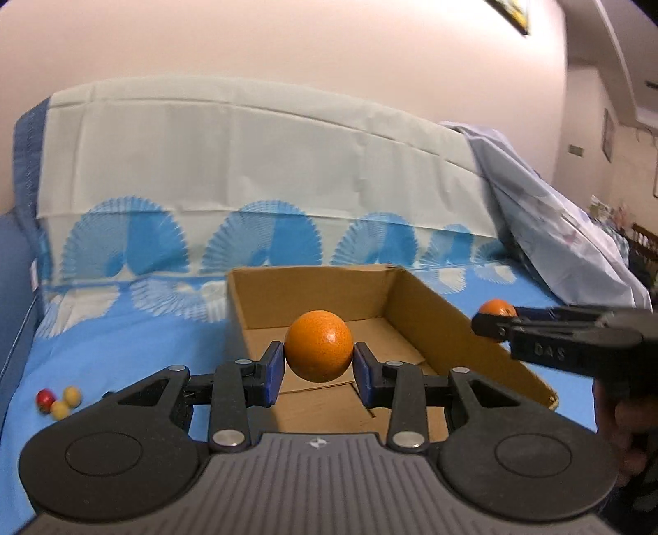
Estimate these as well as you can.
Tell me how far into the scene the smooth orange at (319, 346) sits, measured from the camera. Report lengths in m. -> 0.142
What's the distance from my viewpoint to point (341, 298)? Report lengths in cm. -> 49.2
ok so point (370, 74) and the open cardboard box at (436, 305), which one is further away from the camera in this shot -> point (370, 74)
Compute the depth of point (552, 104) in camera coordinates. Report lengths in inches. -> 50.9
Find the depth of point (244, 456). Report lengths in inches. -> 2.1
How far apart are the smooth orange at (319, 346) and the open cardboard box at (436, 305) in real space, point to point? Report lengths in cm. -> 33.7
